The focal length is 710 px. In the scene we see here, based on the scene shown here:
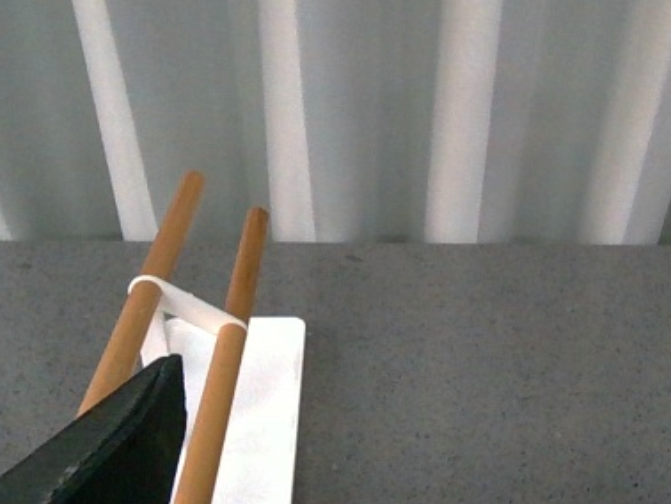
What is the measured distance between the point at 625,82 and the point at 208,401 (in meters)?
0.460

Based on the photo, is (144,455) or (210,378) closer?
(144,455)

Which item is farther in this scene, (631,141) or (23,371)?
(631,141)

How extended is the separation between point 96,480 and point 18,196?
662 millimetres

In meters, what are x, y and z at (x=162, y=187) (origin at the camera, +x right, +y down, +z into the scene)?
(-0.152, -0.058, 0.646)

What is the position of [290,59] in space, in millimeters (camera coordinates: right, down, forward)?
(-35, -154, 570)

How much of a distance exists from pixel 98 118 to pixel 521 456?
1.426 feet

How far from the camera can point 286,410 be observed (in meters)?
0.480

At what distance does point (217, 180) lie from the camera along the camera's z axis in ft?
2.213

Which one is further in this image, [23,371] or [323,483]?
[23,371]

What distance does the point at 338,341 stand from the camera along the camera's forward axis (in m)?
0.546

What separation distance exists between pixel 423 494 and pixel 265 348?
170 mm

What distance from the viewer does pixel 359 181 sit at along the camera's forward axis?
2.148 ft

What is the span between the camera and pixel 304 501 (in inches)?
16.63

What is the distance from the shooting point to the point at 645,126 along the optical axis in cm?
59.3

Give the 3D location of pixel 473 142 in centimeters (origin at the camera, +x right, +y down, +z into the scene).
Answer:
(12.0, -9.5, 60.9)

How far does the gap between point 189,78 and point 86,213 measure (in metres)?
0.190

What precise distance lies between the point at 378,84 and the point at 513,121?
0.122 metres

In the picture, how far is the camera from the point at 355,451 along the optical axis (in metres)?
0.452

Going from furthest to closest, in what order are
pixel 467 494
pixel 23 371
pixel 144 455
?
pixel 23 371 > pixel 467 494 > pixel 144 455

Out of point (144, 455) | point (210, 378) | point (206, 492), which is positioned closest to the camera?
point (144, 455)

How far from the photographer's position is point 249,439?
46.0cm

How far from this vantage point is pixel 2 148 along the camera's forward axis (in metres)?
0.650
